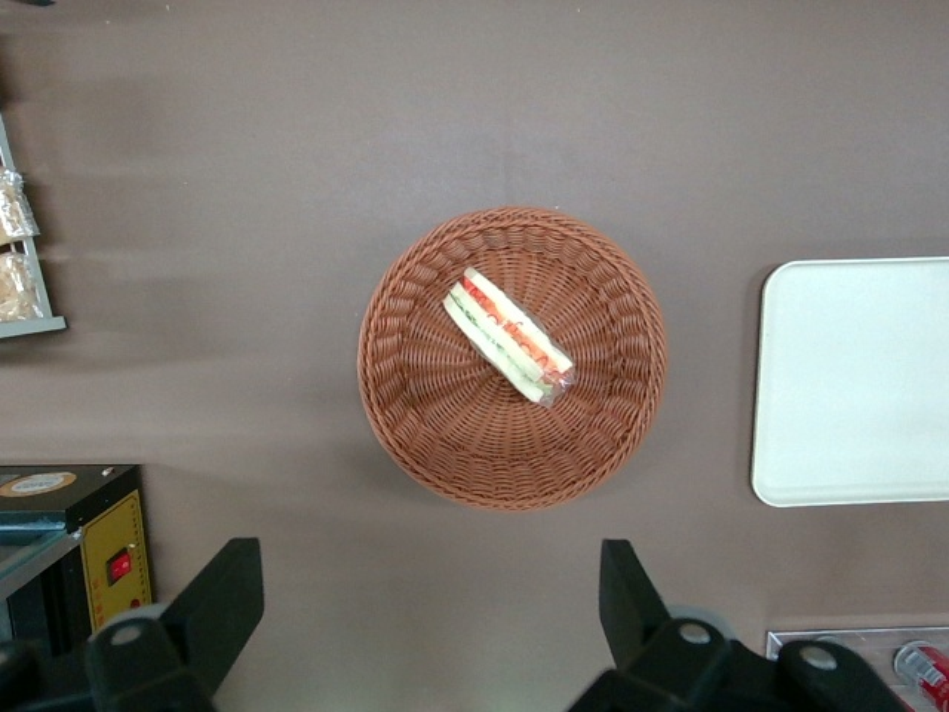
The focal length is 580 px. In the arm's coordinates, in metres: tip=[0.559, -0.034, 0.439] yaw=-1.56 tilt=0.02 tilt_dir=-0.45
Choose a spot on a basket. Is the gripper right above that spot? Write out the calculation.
Basket: at (460, 423)
Going straight down, the gripper lands at: (460, 354)
Offset right in the picture ≈ -0.002 m
Offset up in the picture ≈ -0.073 m
Picture right, in the arm's axes = (cos(yaw), sin(yaw)) = (cos(-1.56), sin(-1.56)) = (0.011, -1.000)
Picture up, in the arm's axes = (-sin(yaw), cos(yaw)) = (1.000, 0.011)
Move = offset right * picture right + offset up * picture up = -0.002 * (0.011, -1.000) + (-0.073) * (1.000, 0.011) = (-0.073, 0.001) m
New position = tip + move = (0.559, -0.034) + (-0.073, 0.001) = (0.486, -0.033) m
Distance to move = sqrt((-0.073)^2 + 0.001^2) = 0.073 m
Lined up (within 0.02 m)? 0.073 >= 0.02, so no
